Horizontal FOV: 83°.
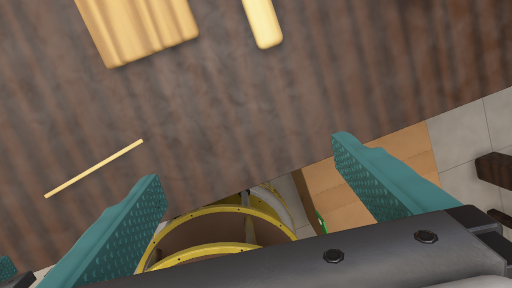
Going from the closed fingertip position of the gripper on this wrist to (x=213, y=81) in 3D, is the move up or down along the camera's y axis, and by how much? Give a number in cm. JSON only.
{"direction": "up", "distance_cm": 13.6}

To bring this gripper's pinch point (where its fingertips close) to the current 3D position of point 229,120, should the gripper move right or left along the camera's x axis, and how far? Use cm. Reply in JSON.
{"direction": "left", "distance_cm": 4.6}

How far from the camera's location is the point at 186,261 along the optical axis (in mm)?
673

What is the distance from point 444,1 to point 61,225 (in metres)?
0.872

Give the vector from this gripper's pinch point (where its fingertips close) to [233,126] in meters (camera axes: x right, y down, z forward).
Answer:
(-0.039, -0.052, 0.387)

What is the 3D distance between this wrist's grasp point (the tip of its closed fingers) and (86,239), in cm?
9.4

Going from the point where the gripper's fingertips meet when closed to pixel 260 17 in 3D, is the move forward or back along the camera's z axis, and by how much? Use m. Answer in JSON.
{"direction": "forward", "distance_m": 0.323}

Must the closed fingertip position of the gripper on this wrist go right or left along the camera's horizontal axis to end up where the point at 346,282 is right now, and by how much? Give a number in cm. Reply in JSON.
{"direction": "right", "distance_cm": 2.4}

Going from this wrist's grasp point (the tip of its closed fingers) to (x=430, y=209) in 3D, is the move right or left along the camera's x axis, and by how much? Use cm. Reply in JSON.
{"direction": "right", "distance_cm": 5.9}

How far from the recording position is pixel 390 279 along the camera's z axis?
0.183 feet

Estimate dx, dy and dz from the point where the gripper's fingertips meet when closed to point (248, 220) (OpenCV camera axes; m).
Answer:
(-0.017, 0.215, 0.692)

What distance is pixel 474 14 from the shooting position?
57.0 cm

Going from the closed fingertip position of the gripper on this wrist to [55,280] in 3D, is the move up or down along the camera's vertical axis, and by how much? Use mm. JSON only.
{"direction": "down", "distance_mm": 29}

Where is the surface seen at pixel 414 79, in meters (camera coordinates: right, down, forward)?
(0.320, -0.130, 0.586)

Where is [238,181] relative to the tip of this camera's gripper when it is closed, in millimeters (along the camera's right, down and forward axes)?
(-30, 60, 410)

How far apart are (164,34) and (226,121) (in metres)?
0.190

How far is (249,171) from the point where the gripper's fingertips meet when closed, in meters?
0.410

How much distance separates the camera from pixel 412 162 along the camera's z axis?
0.990 meters

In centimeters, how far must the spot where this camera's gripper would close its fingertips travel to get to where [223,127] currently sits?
39.3

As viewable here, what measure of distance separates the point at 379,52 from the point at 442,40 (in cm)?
13.1
